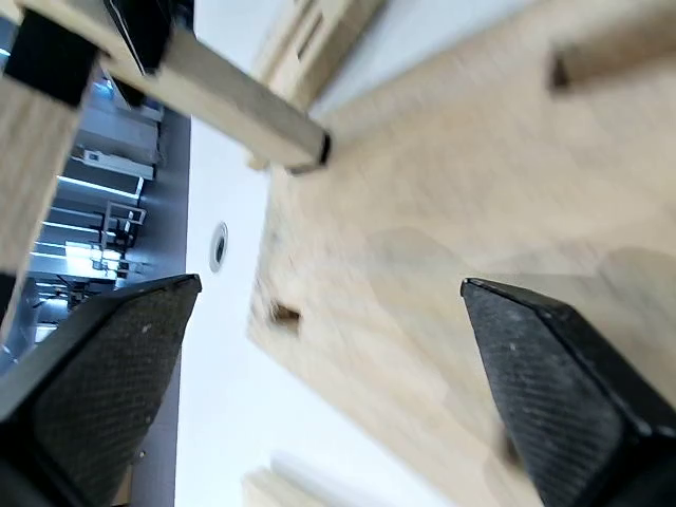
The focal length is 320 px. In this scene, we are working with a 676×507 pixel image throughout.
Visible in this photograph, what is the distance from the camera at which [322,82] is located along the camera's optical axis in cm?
21.5

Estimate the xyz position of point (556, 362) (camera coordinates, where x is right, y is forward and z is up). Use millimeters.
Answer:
(41, 60, -17)

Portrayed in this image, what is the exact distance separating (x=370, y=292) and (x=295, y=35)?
196 millimetres

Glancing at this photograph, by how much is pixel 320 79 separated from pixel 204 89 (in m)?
0.085

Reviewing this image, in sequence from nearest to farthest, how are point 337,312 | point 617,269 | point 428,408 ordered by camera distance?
point 617,269
point 428,408
point 337,312

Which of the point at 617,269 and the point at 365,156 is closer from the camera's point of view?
the point at 617,269

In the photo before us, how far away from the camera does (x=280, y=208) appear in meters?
0.222

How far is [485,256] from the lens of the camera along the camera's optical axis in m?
0.110

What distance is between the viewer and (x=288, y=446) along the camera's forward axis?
200 mm

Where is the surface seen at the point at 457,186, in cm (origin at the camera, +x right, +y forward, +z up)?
(4.6, 12.1, 3.2)

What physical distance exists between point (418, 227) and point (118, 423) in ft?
0.373

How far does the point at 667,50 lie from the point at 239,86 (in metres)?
0.168

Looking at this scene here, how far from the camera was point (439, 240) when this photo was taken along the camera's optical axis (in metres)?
0.124

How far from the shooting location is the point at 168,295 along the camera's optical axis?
0.083m

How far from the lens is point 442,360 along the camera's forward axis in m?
0.116

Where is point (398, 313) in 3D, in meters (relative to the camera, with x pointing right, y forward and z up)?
(0.026, 0.133, -0.018)

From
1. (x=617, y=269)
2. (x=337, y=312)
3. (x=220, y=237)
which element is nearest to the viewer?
(x=617, y=269)

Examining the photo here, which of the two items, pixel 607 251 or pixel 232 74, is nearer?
pixel 607 251

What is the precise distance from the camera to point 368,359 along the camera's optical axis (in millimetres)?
142

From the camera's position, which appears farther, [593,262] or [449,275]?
[449,275]

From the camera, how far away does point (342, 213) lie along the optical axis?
0.171m

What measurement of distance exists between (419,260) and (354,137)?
86 millimetres

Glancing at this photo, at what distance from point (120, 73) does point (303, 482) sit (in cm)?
23.9
